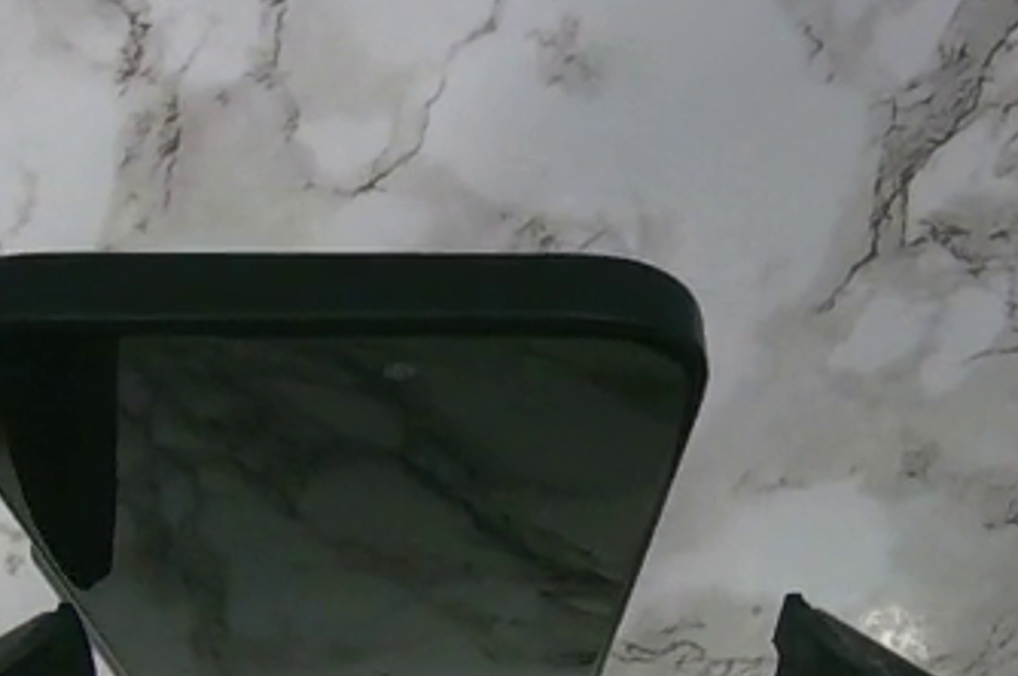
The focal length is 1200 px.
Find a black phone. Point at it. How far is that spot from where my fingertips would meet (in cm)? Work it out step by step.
Where the fingertips would meet: at (428, 643), depth ≈ 14.9 cm
Black phone: at (336, 494), depth ≈ 12.5 cm
Ahead = object depth - fingertip depth = 12.5 - 14.9 = -2.4 cm
Right of the fingertips ≈ -0.9 cm
Down from the fingertips ≈ -1.9 cm
Distance = √(ahead² + right² + down²) = √((-2.4)² + (-0.9)² + (-1.9)²) = 3.2 cm
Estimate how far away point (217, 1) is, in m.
0.263
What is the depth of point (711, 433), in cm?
27.2
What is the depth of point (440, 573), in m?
0.144
